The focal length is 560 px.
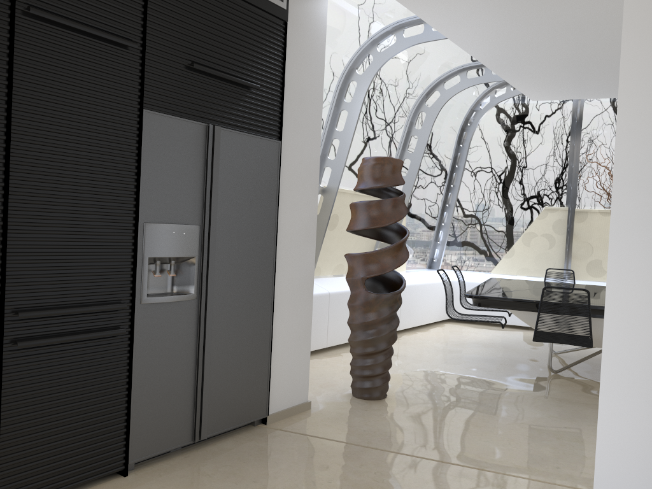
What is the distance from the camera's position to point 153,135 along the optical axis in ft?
9.16

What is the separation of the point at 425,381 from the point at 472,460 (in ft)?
5.52

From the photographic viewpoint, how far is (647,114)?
1538 millimetres

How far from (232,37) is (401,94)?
369 centimetres

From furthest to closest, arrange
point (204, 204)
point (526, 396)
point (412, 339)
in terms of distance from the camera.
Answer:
point (412, 339) → point (526, 396) → point (204, 204)

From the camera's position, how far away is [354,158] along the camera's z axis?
20.8 ft

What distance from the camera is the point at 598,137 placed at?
755 cm

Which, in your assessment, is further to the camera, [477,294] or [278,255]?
[477,294]

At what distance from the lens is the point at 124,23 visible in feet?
8.64

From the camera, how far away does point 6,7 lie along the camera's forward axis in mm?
2221

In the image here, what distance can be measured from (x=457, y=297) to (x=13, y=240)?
681 centimetres

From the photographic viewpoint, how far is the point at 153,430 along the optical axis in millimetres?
2890

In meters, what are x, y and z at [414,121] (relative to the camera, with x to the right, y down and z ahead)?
(1.09, -1.52, 6.96)

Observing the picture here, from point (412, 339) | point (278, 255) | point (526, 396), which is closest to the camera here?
point (278, 255)

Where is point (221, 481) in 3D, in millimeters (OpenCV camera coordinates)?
(-512, 1164, 2780)

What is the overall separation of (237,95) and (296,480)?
6.93 feet

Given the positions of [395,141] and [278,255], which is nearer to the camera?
[278,255]

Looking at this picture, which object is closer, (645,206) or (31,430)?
(645,206)

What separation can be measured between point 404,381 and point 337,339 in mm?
1254

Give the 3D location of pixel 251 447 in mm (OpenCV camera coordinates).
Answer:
(-423, 1157, 3221)

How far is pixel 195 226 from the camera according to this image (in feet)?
9.91

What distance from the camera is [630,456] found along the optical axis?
155 cm

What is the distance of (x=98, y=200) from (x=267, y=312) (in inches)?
52.2
